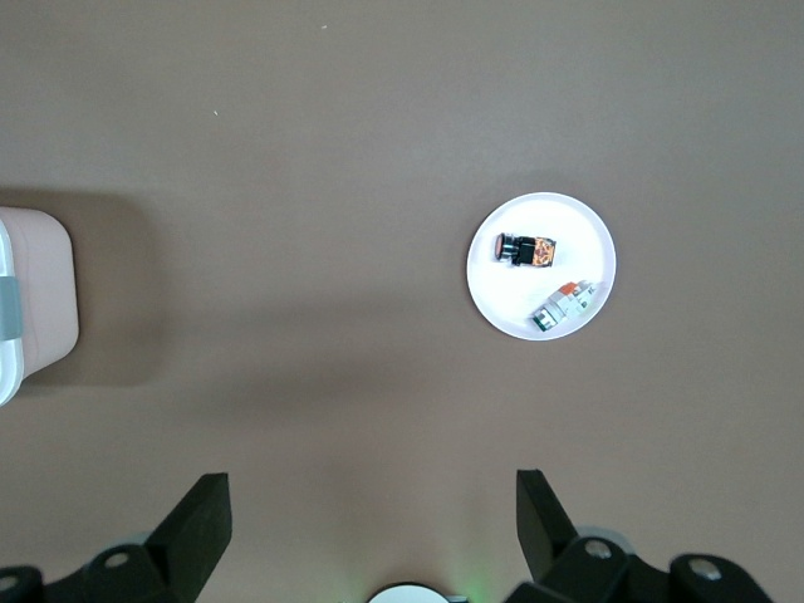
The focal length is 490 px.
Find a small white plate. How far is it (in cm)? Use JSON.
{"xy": [509, 292], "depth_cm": 62.4}
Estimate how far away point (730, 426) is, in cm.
65.3
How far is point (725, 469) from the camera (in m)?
0.66
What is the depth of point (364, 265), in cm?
62.4
